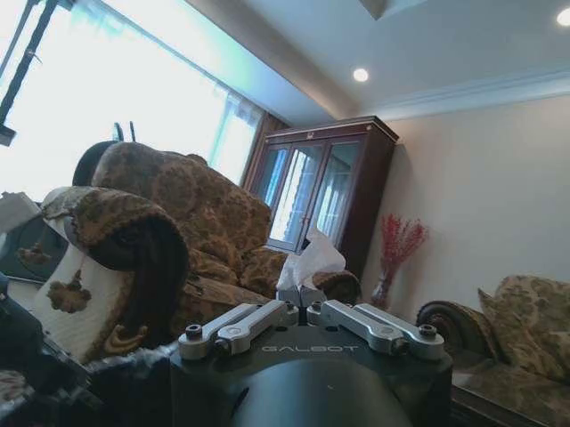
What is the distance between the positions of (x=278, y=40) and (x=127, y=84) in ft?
4.653

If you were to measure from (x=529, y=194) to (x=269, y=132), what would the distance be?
2694mm

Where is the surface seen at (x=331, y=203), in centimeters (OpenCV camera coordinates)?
(43.8, -11.0, 300.7)

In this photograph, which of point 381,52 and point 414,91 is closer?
point 381,52

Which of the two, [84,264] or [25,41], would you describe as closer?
[84,264]

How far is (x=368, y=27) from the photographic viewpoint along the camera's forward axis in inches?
99.14

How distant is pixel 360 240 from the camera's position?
114.83 inches

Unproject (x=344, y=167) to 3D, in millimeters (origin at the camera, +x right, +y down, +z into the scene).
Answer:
(550, -420, 3024)

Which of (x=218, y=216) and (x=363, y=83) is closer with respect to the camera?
(x=218, y=216)

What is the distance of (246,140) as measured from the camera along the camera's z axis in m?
4.010

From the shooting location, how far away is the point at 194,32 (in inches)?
114.54

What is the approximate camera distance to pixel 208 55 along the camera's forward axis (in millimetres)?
3208

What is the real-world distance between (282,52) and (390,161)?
1.379 meters

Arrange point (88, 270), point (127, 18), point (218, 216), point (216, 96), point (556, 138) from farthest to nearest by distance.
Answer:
point (216, 96), point (127, 18), point (556, 138), point (218, 216), point (88, 270)

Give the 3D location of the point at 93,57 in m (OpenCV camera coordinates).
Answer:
(-1.605, -1.366, 2.957)

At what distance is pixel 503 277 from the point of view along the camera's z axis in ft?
7.197

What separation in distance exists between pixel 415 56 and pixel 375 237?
1.474 metres

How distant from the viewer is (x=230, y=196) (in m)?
1.835

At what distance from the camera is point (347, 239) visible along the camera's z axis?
2819 mm

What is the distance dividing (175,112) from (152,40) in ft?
2.204

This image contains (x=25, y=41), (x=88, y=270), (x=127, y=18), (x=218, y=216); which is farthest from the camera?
(x=127, y=18)

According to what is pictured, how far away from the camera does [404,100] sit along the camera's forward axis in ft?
10.510

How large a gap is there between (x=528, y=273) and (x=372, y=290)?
1.099 m
